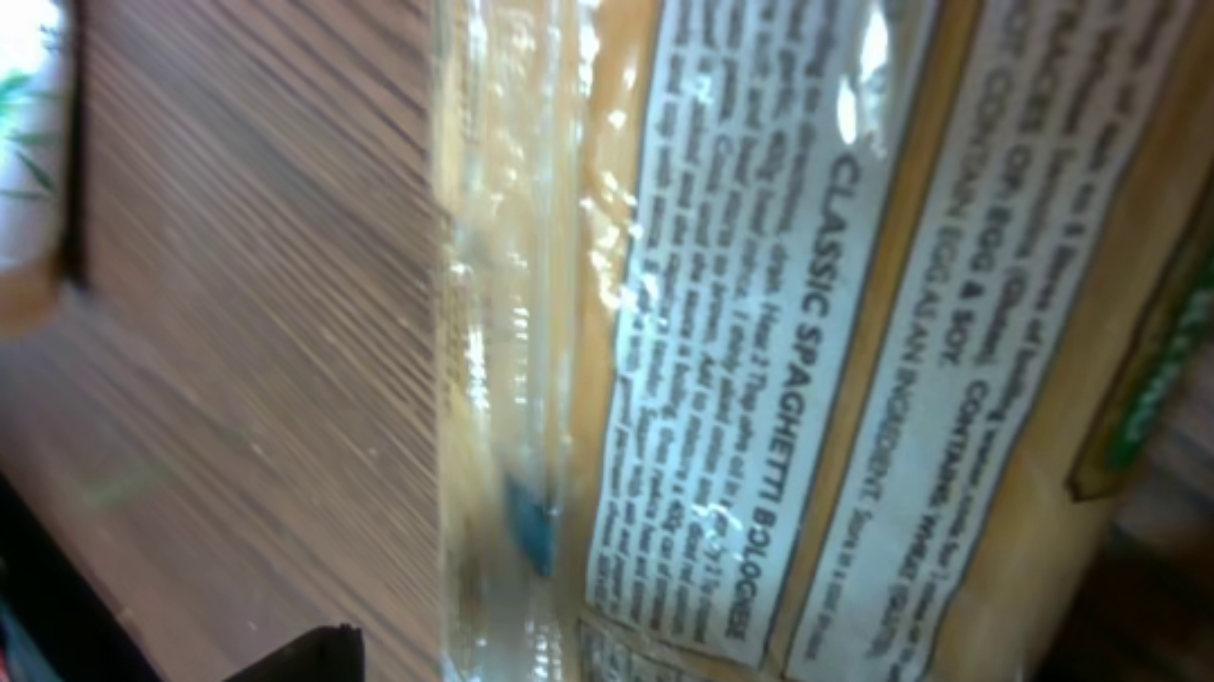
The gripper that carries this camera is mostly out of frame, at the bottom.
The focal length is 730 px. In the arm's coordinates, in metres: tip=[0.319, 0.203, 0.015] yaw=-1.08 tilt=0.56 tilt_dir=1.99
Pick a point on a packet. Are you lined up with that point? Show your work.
Packet: pixel (847, 235)
Going straight down, the gripper lands at: (662, 670)
Offset right in the picture ≈ 0.022 m
Offset up in the picture ≈ 0.058 m
Picture right, in the arm's axes = (cos(yaw), sin(yaw)) = (cos(-1.08), sin(-1.08)) = (0.471, -0.882)
Picture up, in the arm's axes = (-sin(yaw), cos(yaw)) = (0.882, 0.471)
Move = offset right × picture right + offset up × picture up = 0.022 × (0.471, -0.882) + 0.058 × (0.882, 0.471) = (0.062, 0.008) m
New position = tip + move = (0.319, 0.203) + (0.062, 0.008) = (0.381, 0.211) m
Length of the move = √(0.062² + 0.008²) = 0.063 m
Lined up (within 0.02 m)? 0.063 ≥ 0.02, so no
